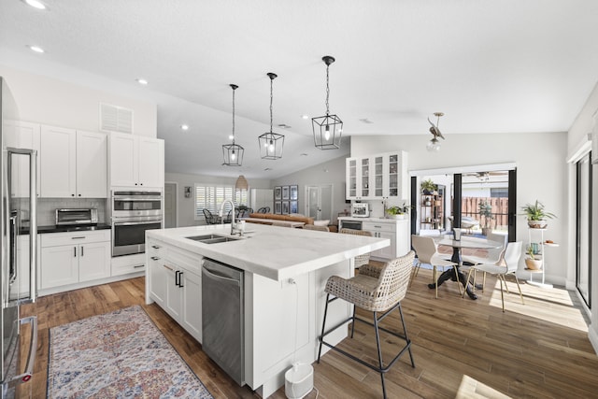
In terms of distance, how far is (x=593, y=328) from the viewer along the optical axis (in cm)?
242

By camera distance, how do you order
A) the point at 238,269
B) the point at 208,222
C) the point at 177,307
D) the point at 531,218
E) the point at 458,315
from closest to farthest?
the point at 238,269
the point at 177,307
the point at 458,315
the point at 531,218
the point at 208,222

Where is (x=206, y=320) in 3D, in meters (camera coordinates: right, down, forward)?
(-0.70, 0.90, 2.04)

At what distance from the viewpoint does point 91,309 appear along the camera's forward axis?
10.0 feet

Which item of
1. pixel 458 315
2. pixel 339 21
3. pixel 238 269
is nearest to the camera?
pixel 238 269

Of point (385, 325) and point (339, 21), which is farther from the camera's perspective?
point (385, 325)

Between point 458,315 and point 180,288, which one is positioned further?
point 458,315

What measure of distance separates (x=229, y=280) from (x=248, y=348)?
0.43 meters

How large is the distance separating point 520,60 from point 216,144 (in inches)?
266

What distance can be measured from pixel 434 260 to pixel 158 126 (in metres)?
6.12

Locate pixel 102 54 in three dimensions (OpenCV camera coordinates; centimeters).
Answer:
(-213, -157, 295)

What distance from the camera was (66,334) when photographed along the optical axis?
2.50 metres

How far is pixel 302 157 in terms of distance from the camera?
32.0ft

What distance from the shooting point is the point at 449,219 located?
5395 mm

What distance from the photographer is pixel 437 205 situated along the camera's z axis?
571cm

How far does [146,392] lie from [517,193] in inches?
215

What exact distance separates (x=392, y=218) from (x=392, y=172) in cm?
97

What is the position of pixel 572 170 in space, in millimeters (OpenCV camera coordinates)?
(3915, -415, 3896)

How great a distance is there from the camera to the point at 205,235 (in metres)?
2.74

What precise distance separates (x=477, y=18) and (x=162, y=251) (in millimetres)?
3261

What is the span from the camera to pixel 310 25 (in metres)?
2.17

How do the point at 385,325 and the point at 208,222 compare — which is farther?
the point at 208,222

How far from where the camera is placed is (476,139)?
487 centimetres
